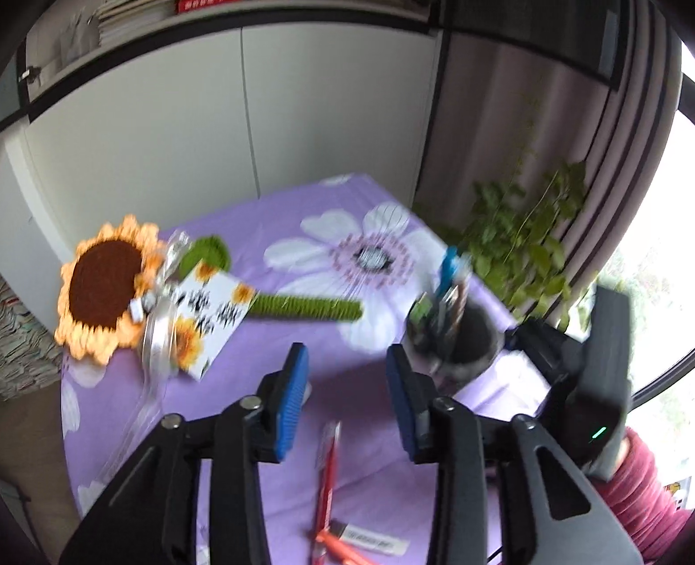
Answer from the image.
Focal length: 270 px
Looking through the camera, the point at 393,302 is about 30.6 centimeters away.
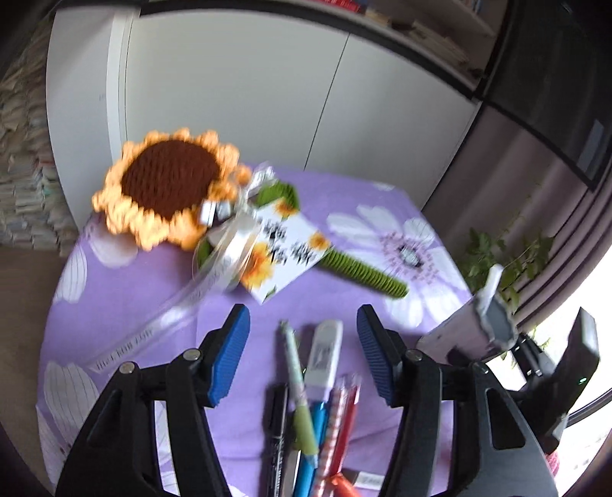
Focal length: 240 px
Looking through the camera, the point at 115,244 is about 21.0 centimeters away.
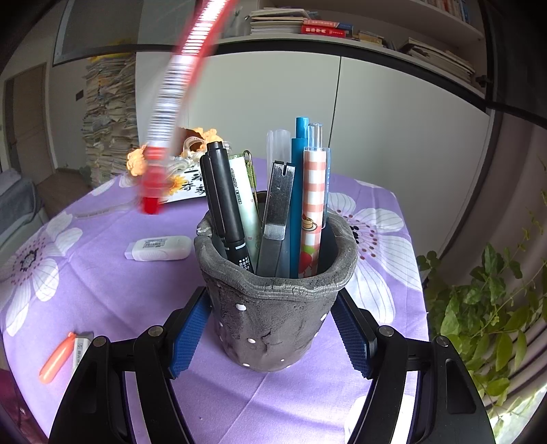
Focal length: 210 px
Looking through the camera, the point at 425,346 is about 6.1 centimeters away.
